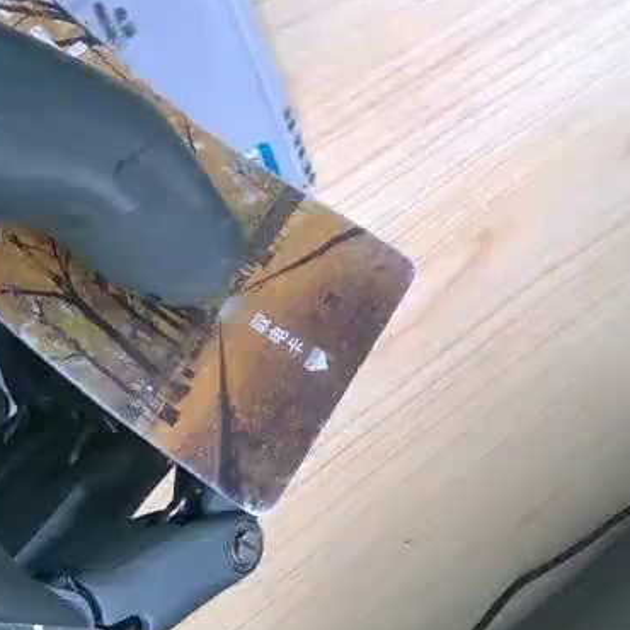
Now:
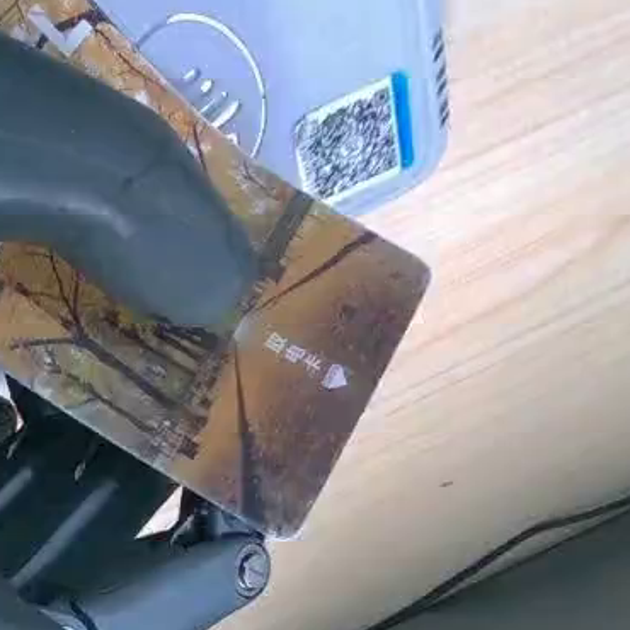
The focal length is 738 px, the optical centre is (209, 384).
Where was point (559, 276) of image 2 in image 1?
[448, 295]
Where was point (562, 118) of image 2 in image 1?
[400, 141]
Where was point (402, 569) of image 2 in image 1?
out of view
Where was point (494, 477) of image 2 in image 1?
[457, 526]
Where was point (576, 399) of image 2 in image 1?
[508, 425]
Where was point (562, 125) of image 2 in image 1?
[402, 148]
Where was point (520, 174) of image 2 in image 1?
[379, 197]
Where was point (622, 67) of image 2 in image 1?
[436, 91]
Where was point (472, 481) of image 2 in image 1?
[436, 532]
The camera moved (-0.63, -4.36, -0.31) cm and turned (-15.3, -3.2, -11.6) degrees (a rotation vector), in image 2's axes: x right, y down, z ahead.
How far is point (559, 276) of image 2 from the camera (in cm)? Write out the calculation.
In image 1: (448, 295)
Lens distortion: small
Without the rotation = (448, 295) rotated by (15.3, 3.2, 11.6) degrees = (546, 141)
Shift in y = 141 - 276 = -135 px
Pixels from centre = 141 - 384 = -243 px
Depth = (focal length × move down - pixels from centre × move ahead) / shift = (738 × (-4.36) - (-243) × (-0.31)) / (-135) = (-3217.68 - 75.33) / (-135) = -3293.01 / (-135) = 24.4 cm
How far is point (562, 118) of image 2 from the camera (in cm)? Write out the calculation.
In image 1: (400, 141)
Lens distortion: small
Without the rotation = (400, 141) rotated by (15.3, 3.2, 11.6) degrees = (547, -53)
Shift in y = -53 - 118 = -171 px
Pixels from centre = -53 - 384 = -437 px
Depth = (focal length × move down - pixels from centre × move ahead) / shift = (738 × (-4.36) - (-437) × (-0.31)) / (-171) = (-3217.68 - 135.47) / (-171) = -3353.15 / (-171) = 19.6 cm
